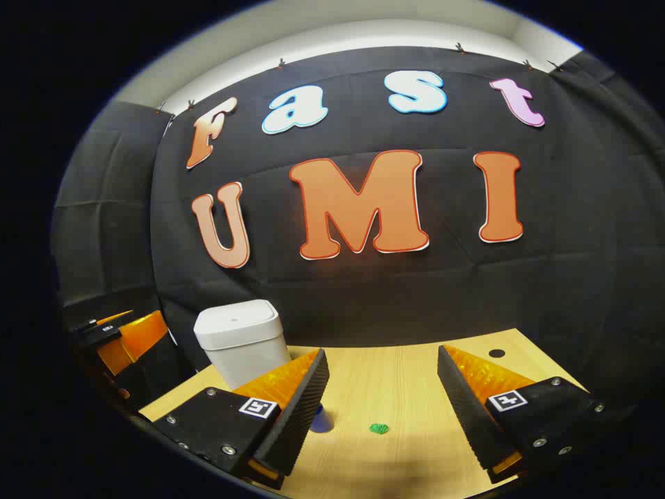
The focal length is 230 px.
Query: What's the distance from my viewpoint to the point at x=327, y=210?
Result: approximately 579 mm
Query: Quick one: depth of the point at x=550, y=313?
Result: approximately 484 mm
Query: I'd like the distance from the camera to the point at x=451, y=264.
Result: approximately 551 mm
